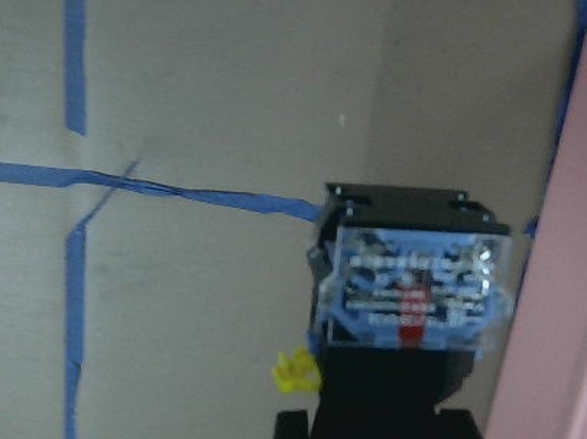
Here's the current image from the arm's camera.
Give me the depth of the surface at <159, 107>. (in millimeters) 326
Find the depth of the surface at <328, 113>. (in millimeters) 326
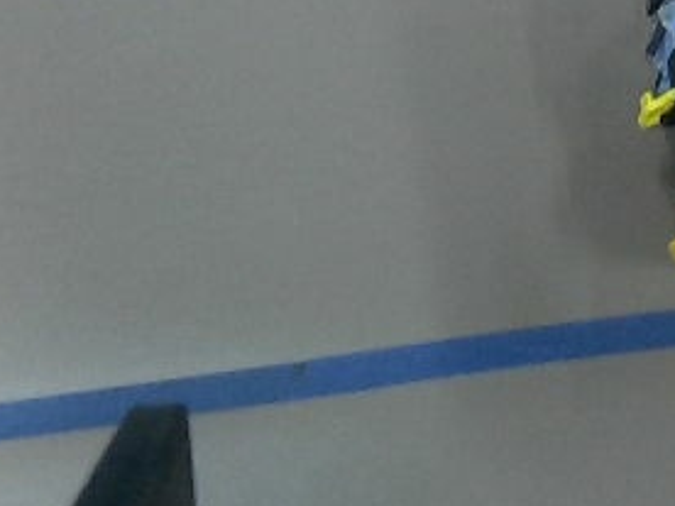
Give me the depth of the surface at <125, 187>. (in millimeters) 318
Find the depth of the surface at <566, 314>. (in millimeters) 305
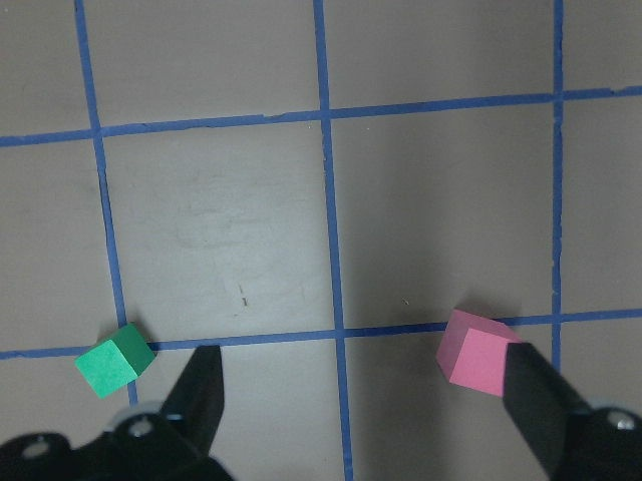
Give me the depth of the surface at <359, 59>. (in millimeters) 473
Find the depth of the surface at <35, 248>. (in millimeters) 505
